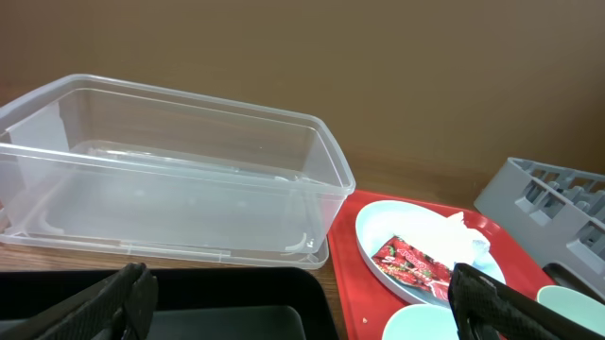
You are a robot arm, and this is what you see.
**Question:** After mirroring the image left-to-right, on which side of the gripper, left or right, would the crinkled red wrapper sit?
**Answer:** Left.

**Question:** If this image were displayed normally, would the crinkled red wrapper show up on the right or left half?
**Answer:** Right.

